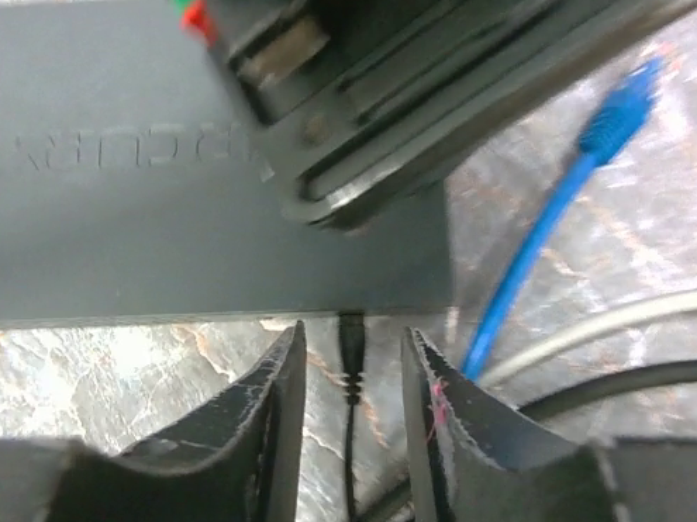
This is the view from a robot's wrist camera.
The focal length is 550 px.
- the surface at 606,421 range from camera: 16.2 cm
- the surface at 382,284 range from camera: 15.1 cm
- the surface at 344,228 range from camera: 7.8 cm
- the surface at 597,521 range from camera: 3.9 cm
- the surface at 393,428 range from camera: 16.6 cm
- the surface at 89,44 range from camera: 16.5 cm
